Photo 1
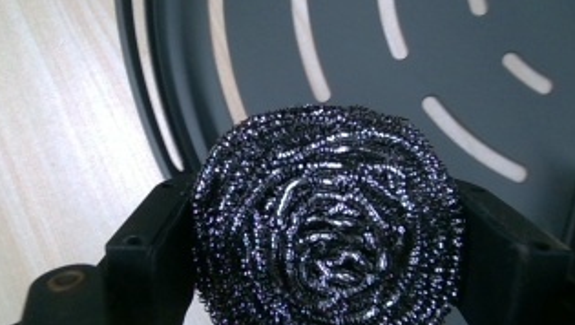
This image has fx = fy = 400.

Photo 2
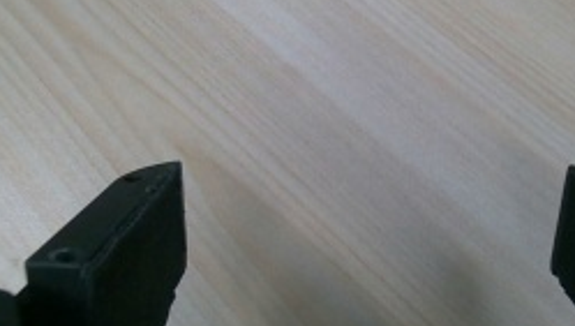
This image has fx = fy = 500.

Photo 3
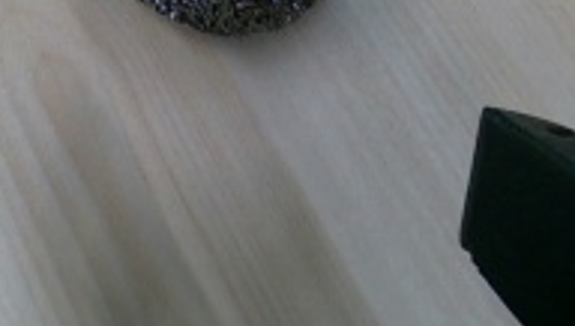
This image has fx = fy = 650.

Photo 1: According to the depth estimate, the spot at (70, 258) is 7.5 inches from the camera.
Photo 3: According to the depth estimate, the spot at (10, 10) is 5.3 inches from the camera.
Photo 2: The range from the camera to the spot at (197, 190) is 5.4 inches.
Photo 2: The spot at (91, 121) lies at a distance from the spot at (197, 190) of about 1.5 inches.
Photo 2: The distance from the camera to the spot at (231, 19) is 6.0 inches.
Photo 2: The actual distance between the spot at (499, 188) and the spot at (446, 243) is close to 0.8 inches.
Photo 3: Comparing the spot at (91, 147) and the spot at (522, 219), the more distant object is the spot at (91, 147).
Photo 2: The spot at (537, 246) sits 4.9 inches from the camera.
